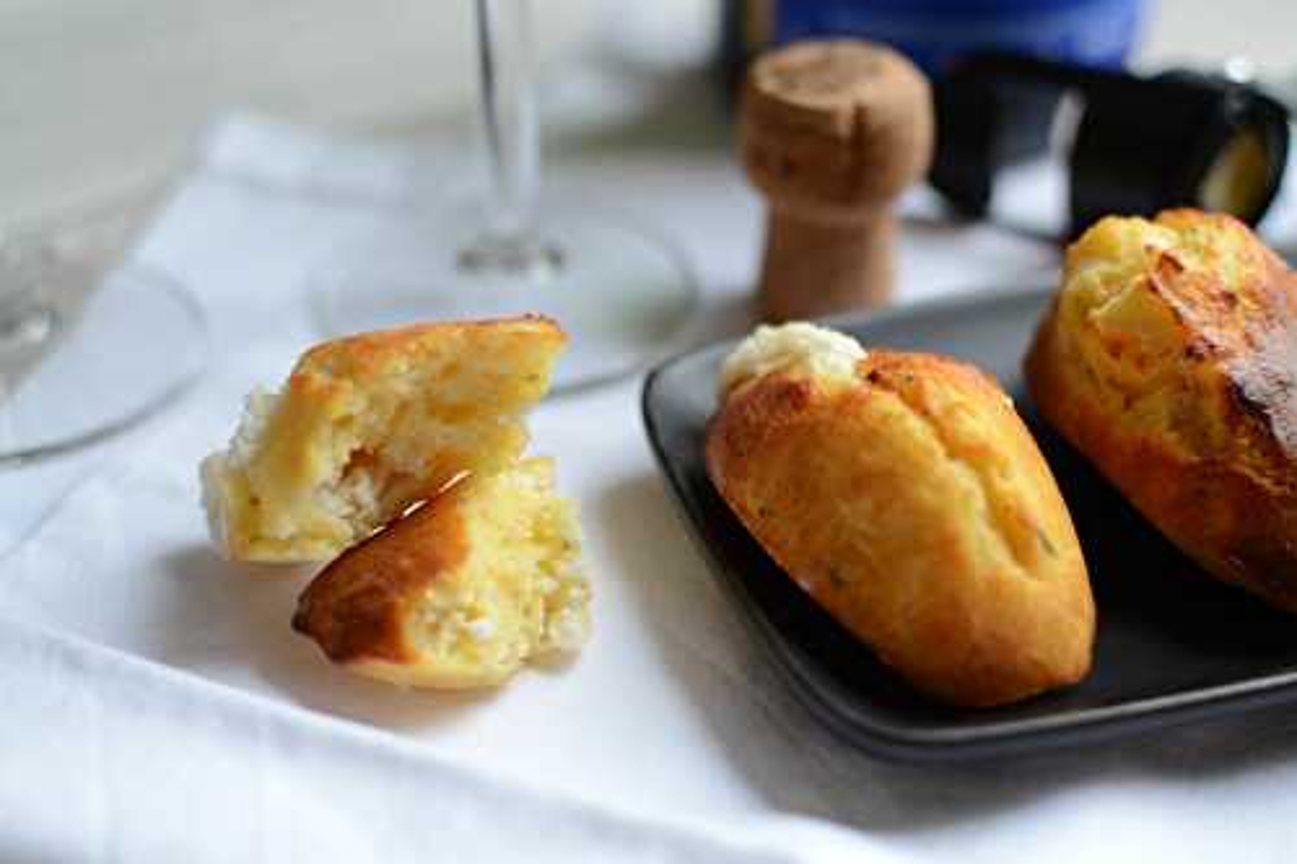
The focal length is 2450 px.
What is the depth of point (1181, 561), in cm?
34.9
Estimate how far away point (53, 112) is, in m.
0.507
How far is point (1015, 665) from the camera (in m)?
0.319
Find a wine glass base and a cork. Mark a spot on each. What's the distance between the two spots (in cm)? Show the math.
Wine glass base: at (553, 281), depth ≈ 44.6 cm
Cork: at (831, 169), depth ≈ 40.0 cm
Difference across the image ≈ 5.0 cm
Depth difference = 44.6 - 40.0 = 4.6 cm
Straight-line distance = √(difference across the image² + depth difference²) = √(5.0² + 4.6²) = 6.8 cm
